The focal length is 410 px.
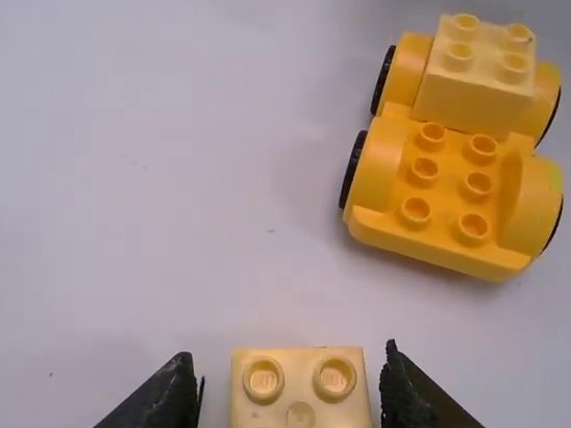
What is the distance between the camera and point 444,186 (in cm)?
12.3

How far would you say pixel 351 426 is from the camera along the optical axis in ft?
0.276

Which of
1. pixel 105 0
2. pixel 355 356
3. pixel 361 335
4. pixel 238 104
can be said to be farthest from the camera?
pixel 105 0

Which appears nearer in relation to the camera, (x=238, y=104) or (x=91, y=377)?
(x=91, y=377)

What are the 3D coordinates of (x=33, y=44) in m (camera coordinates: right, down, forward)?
(-0.119, -0.080, 0.193)

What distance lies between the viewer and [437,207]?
11.9 cm

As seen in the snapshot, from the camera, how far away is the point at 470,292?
127 mm

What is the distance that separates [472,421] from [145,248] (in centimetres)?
10.6

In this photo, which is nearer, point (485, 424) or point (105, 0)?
point (485, 424)

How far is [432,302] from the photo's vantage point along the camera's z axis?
0.409 feet

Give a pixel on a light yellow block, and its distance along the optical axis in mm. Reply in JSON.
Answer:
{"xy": [301, 417], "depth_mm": 86}

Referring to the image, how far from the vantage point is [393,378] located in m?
0.083

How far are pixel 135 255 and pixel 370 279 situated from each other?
7.6 centimetres

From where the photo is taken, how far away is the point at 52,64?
185 mm

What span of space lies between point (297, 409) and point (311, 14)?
0.189 m

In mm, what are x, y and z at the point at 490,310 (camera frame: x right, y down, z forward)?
(63, 30, 123)

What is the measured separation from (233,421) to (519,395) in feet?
0.261

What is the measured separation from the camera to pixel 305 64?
0.613ft
